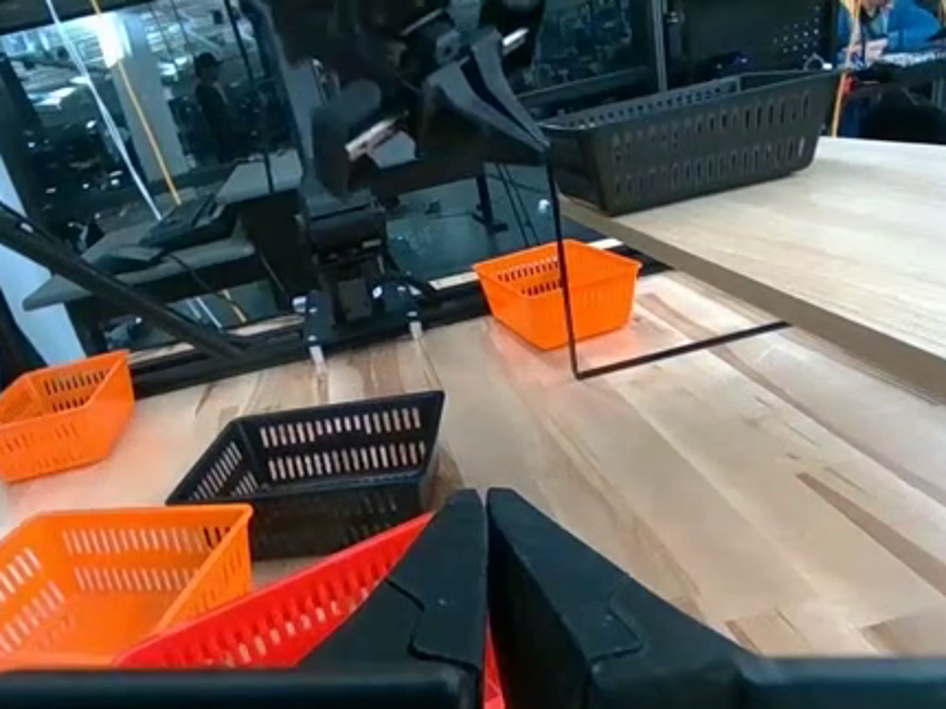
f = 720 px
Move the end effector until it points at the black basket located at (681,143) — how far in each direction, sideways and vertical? Right: 0.146m, then up: 0.049m.
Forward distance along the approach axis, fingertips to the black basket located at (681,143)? 0.355m.
